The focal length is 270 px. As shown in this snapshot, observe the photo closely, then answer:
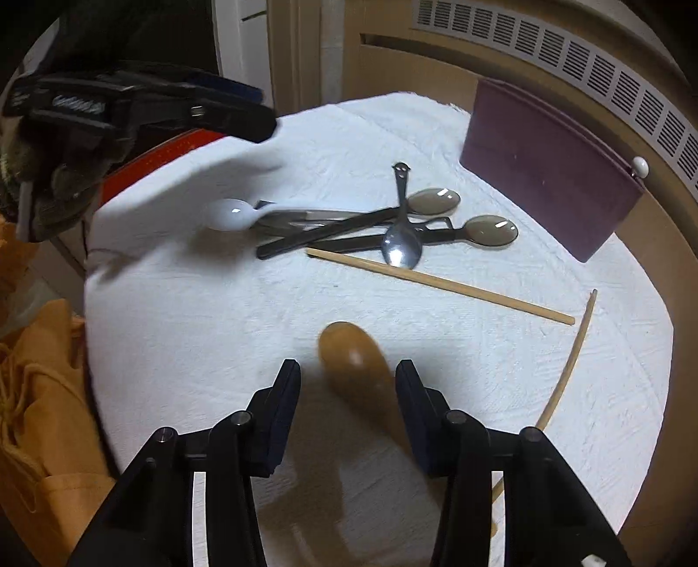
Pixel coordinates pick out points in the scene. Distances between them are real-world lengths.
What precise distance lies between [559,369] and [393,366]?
0.12 m

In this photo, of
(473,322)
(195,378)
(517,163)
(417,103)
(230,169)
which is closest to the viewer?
(195,378)

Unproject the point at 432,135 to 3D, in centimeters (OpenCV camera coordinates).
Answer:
(10.6, -20.2, 28.3)

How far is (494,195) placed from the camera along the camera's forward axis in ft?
0.73

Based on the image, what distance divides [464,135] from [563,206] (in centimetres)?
18.4

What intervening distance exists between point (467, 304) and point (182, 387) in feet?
0.59

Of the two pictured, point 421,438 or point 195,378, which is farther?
point 195,378

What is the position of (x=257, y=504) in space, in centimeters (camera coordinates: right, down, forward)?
(-4.4, 10.2, 9.7)

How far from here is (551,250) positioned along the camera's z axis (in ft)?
0.62

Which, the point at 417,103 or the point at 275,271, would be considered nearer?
the point at 275,271

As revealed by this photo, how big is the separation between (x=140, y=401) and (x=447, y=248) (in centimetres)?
23.0

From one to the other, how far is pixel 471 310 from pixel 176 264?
0.21 metres

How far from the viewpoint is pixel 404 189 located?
8.45 inches

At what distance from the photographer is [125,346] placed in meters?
0.13

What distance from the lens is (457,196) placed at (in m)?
0.20

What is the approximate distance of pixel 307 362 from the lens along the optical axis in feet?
0.45

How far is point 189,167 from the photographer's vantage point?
0.785 ft

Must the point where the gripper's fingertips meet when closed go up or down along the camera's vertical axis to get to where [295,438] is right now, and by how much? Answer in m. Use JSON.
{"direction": "down", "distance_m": 0.033}

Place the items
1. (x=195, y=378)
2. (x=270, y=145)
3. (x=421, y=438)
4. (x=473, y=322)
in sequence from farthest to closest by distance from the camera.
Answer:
(x=270, y=145) > (x=473, y=322) > (x=195, y=378) > (x=421, y=438)

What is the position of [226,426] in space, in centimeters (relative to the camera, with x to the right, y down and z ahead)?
(-3.7, 4.0, 7.0)

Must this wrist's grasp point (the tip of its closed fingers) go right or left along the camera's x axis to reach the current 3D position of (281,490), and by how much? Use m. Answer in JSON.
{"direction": "left", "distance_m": 0.033}

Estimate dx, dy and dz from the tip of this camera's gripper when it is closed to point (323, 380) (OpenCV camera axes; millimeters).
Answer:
(-14, 7, 4)

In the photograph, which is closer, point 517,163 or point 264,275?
point 264,275

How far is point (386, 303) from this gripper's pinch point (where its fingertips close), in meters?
0.05

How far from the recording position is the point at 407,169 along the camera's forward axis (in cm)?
23.3

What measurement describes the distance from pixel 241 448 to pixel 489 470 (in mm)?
68

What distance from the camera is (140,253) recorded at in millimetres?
175
